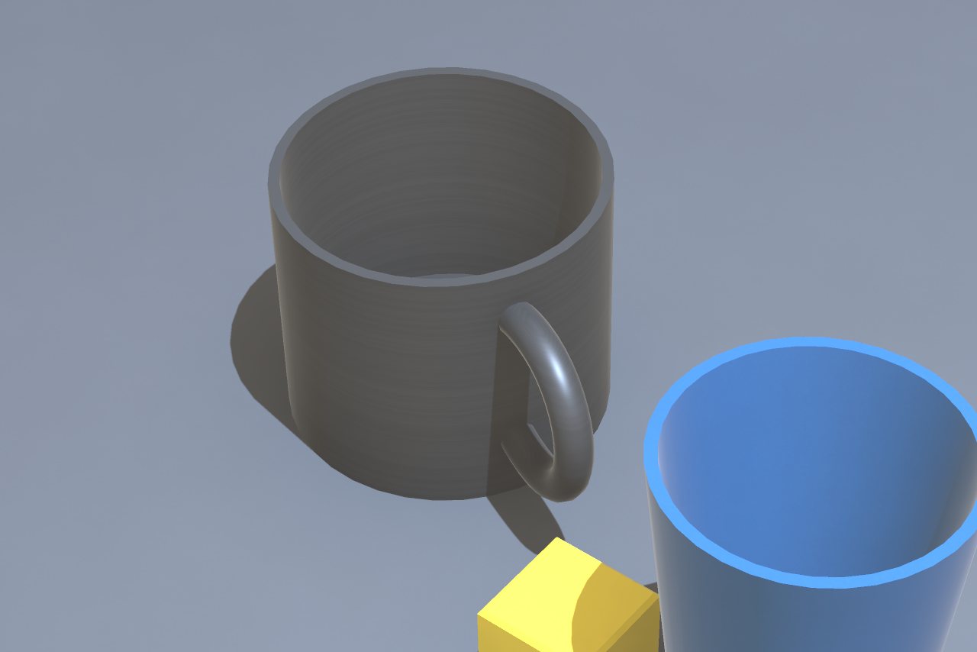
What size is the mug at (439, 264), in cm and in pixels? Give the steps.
Real size ≈ 11.6 cm
Edges: (435, 500), (443, 67)
Size in pixels = sqrt((443 - 435)^2 + (500 - 67)^2) = 433 px
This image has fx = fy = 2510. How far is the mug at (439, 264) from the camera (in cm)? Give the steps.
Depth = focal length * real size / size in pixels = 2510 * 11.6 / 433 = 67.2 cm
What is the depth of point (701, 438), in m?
0.553
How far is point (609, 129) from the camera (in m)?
0.780
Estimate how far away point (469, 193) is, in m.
0.704
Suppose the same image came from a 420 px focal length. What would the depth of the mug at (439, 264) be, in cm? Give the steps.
Depth = focal length * real size / size in pixels = 420 * 11.6 / 433 = 11.3 cm
